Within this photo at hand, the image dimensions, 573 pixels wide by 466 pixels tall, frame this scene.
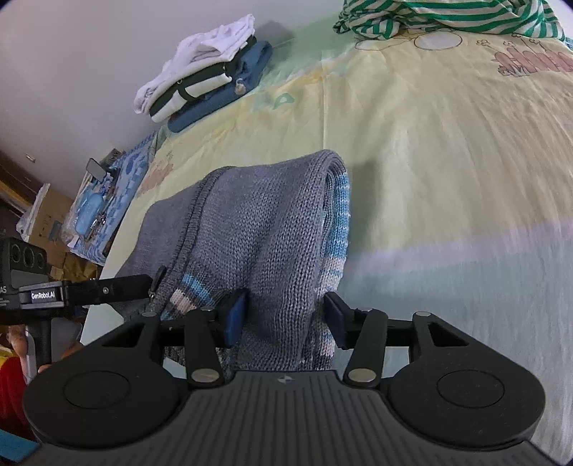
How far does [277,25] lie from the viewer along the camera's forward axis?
47.5 centimetres

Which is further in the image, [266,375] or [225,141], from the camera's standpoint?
[225,141]

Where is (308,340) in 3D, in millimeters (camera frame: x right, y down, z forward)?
(10, 48, 114)

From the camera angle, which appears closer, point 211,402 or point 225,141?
point 211,402

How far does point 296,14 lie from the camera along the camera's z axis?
0.44 m

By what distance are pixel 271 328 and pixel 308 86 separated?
1.069 ft

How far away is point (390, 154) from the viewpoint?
0.657 ft

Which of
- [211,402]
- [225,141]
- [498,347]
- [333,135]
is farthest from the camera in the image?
[225,141]

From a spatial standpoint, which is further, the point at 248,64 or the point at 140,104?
the point at 140,104

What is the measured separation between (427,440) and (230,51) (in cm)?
49.1

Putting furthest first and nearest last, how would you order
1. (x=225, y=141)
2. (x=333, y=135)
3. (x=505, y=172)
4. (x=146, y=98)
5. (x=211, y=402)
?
(x=146, y=98) > (x=225, y=141) > (x=333, y=135) > (x=505, y=172) > (x=211, y=402)

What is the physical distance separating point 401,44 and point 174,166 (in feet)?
1.38

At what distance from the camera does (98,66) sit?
0.59 meters

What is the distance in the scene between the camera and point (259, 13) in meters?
0.45

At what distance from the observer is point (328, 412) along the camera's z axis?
0.05 m

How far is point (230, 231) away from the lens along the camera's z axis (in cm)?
16.6

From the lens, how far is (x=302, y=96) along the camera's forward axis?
0.32m

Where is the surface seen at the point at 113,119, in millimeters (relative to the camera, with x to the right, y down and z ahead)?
(-682, -451, 828)

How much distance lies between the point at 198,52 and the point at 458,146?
427 millimetres

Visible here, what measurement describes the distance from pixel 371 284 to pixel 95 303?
0.648ft

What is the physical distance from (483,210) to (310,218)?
0.11m

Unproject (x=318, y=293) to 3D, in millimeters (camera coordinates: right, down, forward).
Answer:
(16, 30, 130)

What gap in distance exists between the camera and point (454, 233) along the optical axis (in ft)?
0.47
